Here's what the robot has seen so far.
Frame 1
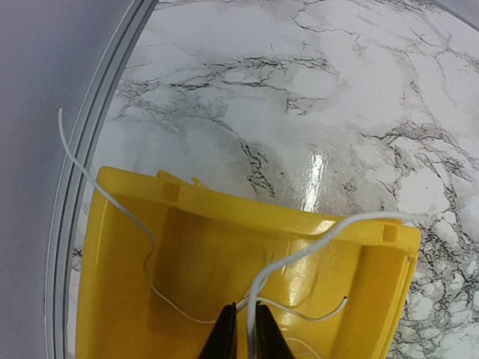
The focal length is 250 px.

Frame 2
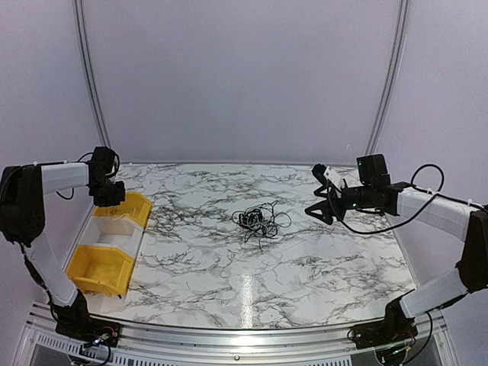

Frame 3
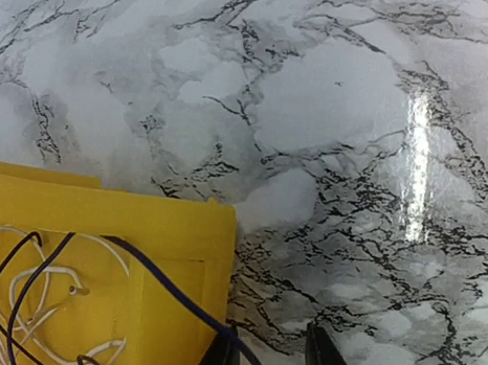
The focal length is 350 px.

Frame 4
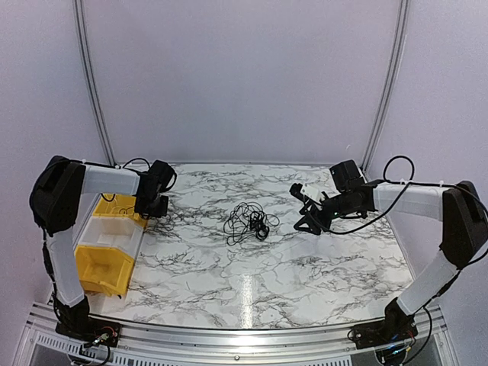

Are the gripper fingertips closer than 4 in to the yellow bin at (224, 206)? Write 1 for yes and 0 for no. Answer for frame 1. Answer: 1
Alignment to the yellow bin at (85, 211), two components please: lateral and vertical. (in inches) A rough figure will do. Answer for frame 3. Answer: Left: 2 in; up: 2 in.
